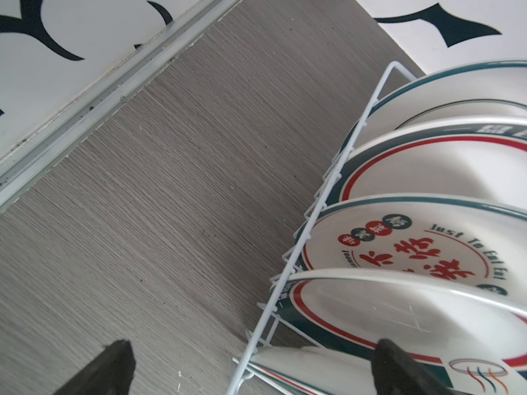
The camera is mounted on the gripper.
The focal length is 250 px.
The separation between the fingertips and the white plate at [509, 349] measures 6.5 in.
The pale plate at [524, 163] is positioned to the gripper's right.
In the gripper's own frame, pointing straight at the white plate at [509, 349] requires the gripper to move down.
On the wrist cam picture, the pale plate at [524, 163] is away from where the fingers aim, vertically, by 1.9 in up.
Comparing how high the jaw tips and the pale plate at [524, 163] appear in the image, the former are lower.
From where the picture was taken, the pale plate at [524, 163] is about 5.7 in away.
